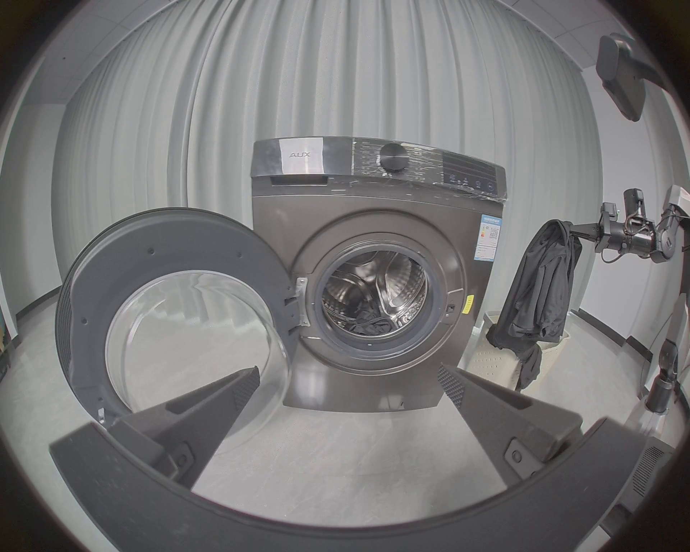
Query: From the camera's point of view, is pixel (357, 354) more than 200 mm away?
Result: yes
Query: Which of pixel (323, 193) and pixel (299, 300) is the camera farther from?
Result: pixel (299, 300)
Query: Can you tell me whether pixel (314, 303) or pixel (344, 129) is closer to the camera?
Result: Pixel (314, 303) is closest.
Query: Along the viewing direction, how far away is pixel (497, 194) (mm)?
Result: About 337 mm from the camera.
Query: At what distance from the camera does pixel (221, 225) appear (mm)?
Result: 240 mm from the camera.
